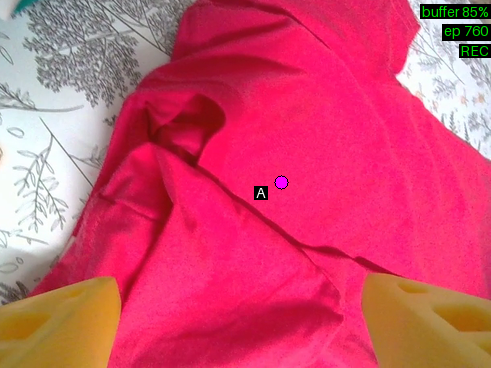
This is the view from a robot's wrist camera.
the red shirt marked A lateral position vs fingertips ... right 0.032 metres
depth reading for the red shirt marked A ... 0.236 metres
